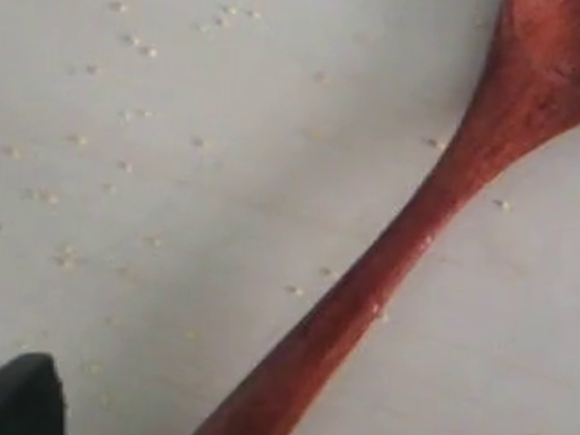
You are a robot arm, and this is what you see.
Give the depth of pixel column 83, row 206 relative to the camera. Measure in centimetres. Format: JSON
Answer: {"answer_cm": 18.5}
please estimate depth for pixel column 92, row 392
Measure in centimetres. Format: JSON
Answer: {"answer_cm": 18.0}
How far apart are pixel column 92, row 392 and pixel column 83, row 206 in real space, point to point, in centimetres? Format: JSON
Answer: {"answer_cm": 3.7}
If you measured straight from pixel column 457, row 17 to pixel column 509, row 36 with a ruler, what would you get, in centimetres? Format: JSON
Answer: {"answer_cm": 1.5}
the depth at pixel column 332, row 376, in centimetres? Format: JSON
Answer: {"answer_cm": 17.4}
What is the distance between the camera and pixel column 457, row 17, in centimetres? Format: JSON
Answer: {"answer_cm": 18.0}
